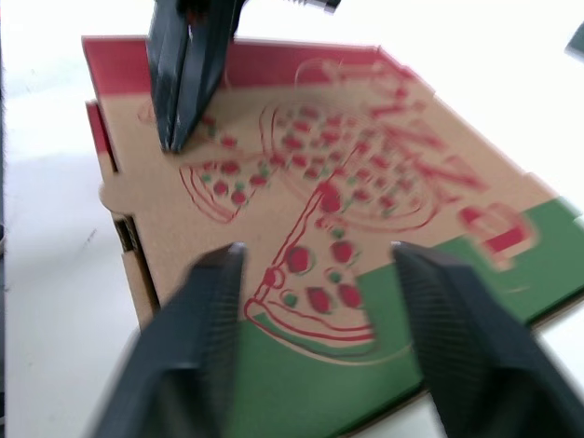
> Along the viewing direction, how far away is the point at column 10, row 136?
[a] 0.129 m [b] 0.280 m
[b] 0.280 m
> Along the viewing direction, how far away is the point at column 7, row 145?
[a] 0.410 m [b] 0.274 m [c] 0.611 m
[b] 0.274 m
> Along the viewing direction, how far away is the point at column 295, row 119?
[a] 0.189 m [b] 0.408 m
[a] 0.189 m
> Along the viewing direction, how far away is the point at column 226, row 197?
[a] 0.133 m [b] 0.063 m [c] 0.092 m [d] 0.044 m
[a] 0.133 m
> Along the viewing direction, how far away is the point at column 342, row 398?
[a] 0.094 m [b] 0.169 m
[a] 0.094 m
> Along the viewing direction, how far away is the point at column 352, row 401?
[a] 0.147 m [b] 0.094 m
[b] 0.094 m
